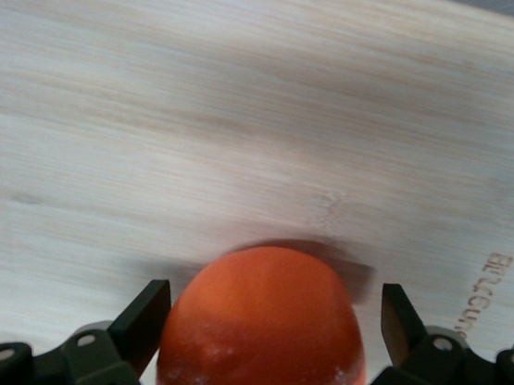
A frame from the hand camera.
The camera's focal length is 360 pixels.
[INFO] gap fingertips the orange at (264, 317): 5.0 cm.
